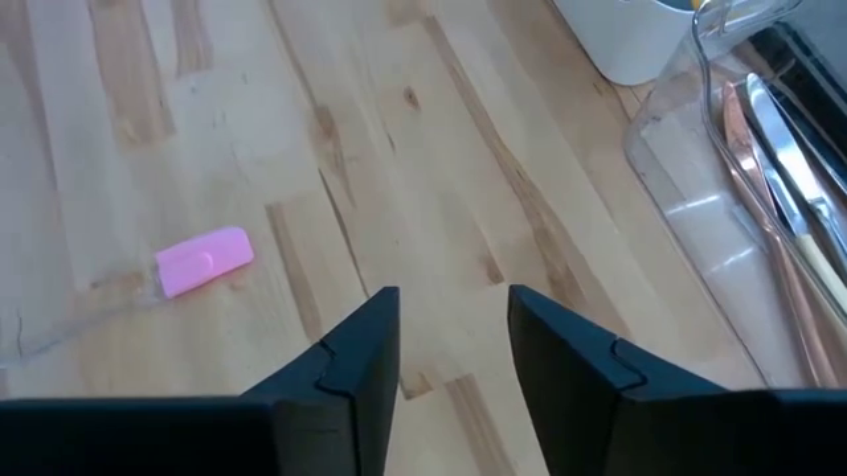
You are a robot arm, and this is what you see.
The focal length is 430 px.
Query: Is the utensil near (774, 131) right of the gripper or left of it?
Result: right
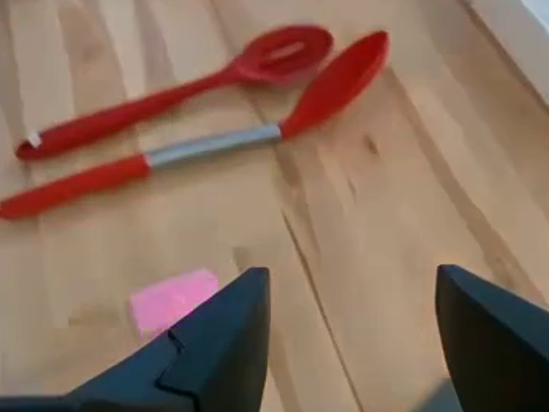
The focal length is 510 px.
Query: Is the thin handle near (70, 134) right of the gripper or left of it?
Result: left
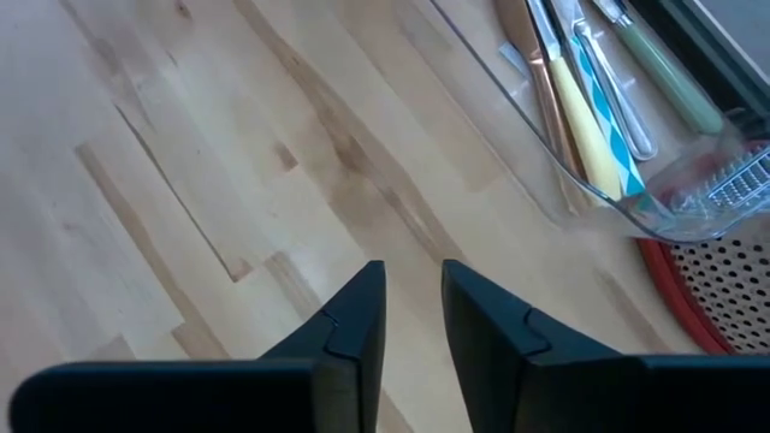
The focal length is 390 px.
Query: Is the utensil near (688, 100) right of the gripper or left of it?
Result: right
